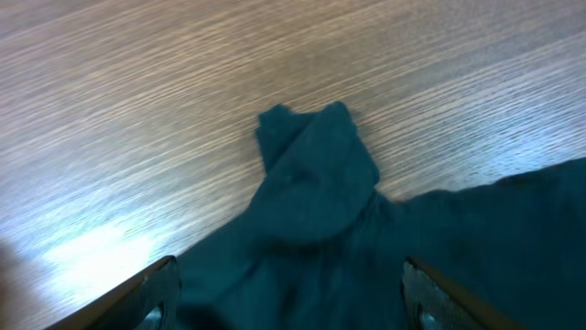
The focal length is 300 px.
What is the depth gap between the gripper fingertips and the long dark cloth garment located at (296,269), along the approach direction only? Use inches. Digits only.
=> 1.8
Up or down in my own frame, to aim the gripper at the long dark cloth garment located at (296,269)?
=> down
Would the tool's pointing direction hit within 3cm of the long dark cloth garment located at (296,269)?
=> no
